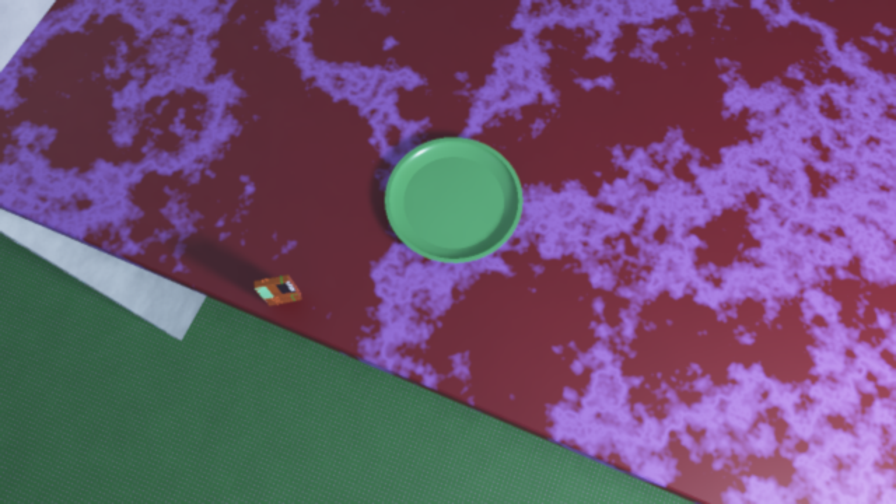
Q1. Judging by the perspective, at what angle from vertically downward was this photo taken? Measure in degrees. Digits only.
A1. 20

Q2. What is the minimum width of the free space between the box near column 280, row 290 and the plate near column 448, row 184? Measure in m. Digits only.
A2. 0.11

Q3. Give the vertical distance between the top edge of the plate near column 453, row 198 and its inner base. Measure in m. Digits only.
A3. 0.01

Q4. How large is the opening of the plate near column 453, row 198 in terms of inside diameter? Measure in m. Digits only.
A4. 0.14

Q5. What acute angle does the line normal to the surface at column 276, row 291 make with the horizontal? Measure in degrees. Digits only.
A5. 1

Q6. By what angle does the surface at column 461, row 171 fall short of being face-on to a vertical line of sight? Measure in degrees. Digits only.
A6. 0

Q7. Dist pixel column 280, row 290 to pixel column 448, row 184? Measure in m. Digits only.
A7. 0.21

